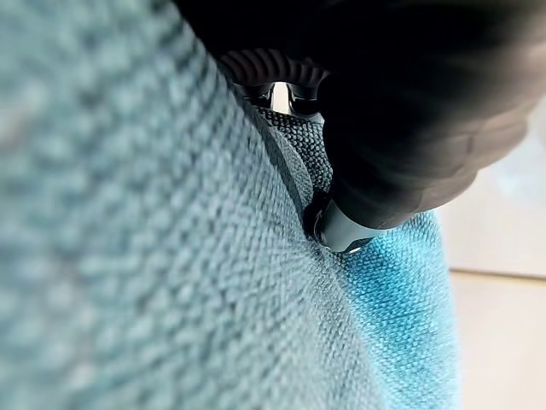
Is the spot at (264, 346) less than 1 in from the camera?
No.

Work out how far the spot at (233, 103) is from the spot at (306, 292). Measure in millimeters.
Around 61 mm.

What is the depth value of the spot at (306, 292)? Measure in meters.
Around 0.089 m.

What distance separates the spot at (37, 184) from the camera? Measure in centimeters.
Around 3.5 cm.

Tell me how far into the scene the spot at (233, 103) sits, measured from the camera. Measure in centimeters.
Around 6.1 cm.

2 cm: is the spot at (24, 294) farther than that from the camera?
Yes.

